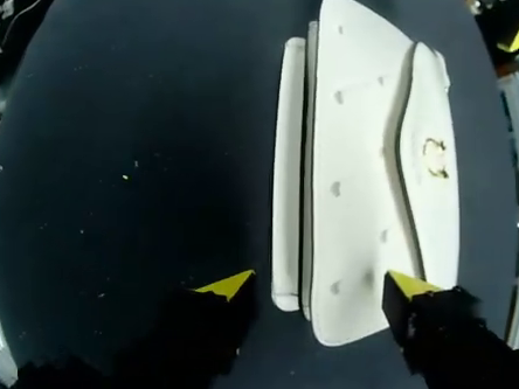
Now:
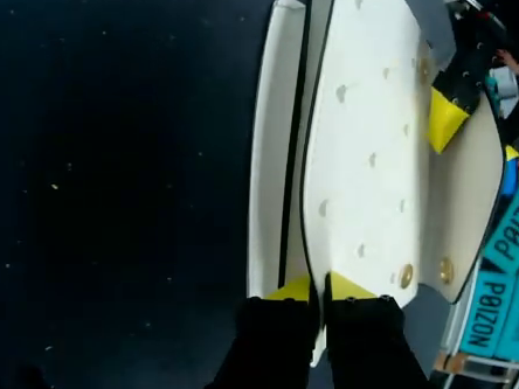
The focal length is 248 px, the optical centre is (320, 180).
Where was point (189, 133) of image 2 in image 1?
[228, 146]
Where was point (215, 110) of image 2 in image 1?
[246, 128]
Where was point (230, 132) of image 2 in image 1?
[259, 143]
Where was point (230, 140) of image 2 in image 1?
[259, 149]
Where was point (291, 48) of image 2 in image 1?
[301, 74]
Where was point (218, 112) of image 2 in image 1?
[248, 130]
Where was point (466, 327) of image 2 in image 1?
out of view
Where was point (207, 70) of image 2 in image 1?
[236, 101]
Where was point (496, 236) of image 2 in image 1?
out of view
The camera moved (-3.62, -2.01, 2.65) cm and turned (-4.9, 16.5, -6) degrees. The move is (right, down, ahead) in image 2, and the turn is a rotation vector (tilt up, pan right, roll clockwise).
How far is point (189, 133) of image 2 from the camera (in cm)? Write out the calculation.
Same point in image 1: (228, 146)
Lens distortion: too large to triangulate
Estimated depth ≈ 9.4 cm
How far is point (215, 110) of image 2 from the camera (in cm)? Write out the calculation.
Same point in image 1: (246, 128)
Lens distortion: too large to triangulate
Estimated depth ≈ 10.2 cm
